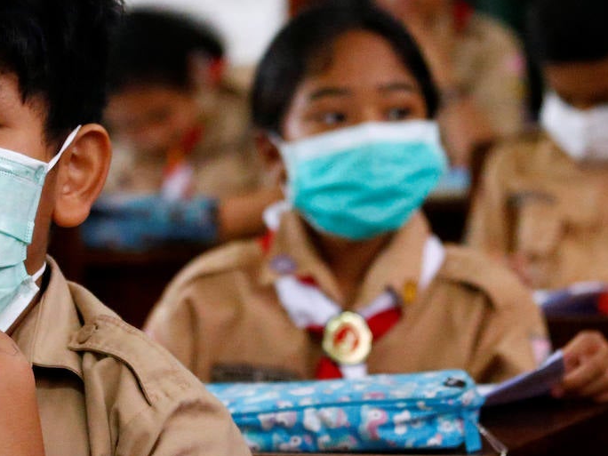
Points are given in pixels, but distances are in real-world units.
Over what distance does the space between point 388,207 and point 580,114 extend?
1029 millimetres

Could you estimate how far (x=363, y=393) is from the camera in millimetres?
1401

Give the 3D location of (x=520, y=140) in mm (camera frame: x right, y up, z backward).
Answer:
(499, 203, -3268)

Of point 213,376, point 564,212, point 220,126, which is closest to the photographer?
point 213,376

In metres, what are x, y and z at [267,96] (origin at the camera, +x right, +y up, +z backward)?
(-0.06, 0.21, -2.25)

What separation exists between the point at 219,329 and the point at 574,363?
531mm

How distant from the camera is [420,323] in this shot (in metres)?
2.00

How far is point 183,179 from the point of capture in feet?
13.1

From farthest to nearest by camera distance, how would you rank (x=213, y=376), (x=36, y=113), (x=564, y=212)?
(x=564, y=212) > (x=213, y=376) > (x=36, y=113)

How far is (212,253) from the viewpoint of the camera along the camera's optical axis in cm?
215

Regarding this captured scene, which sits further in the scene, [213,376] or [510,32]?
[510,32]

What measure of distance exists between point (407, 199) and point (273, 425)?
0.74 meters

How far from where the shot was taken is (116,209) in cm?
309

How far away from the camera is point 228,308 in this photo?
205 centimetres

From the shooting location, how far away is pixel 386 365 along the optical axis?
1973mm

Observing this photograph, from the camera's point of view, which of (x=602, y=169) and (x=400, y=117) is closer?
(x=400, y=117)

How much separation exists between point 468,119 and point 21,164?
3415mm

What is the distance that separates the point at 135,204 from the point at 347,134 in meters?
1.09

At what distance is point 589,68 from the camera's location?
295 cm

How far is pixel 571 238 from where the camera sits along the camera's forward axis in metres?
3.07

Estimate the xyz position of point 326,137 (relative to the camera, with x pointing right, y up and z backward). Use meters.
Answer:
(0.03, 0.14, -2.13)

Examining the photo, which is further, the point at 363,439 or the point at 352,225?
the point at 352,225

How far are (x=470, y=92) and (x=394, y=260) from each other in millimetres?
2792
